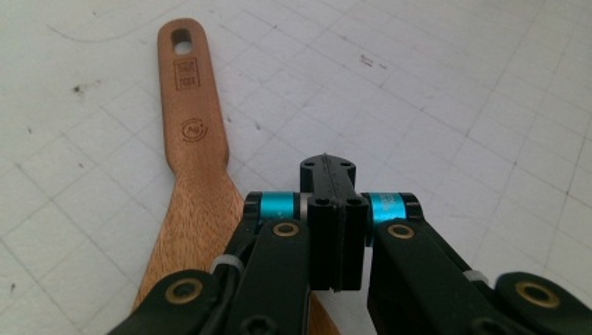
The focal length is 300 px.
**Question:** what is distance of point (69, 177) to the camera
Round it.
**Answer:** Estimated at 12 centimeters.

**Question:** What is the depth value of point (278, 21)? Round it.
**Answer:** About 18 centimeters.

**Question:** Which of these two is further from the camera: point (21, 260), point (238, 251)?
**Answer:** Point (21, 260) lies farther out.

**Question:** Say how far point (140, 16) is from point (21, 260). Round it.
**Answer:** roughly 14 centimeters

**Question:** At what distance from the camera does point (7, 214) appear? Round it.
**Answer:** The depth is 11 centimeters.

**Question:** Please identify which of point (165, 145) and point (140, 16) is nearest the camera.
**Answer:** Point (165, 145) is closer.

